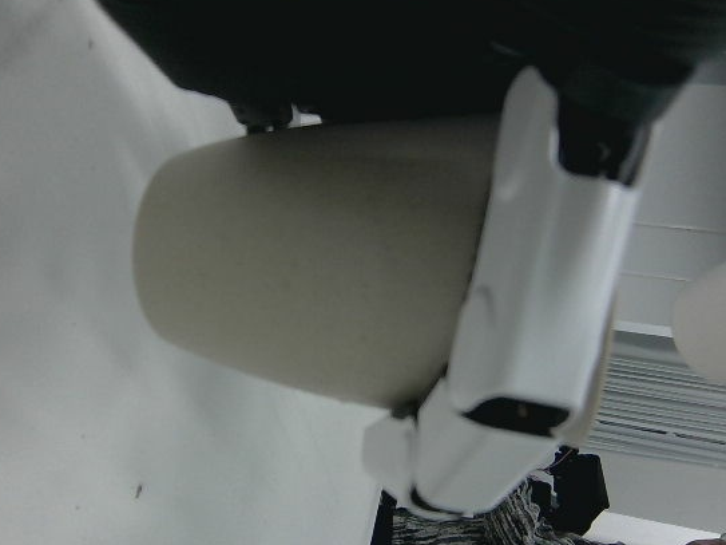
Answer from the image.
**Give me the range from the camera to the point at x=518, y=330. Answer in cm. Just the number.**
8.1

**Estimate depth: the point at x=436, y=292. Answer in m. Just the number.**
0.106

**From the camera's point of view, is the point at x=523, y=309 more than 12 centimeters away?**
no

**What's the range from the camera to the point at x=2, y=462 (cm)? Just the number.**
22.9

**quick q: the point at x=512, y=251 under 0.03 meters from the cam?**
no

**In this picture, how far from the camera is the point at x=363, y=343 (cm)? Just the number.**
11.4

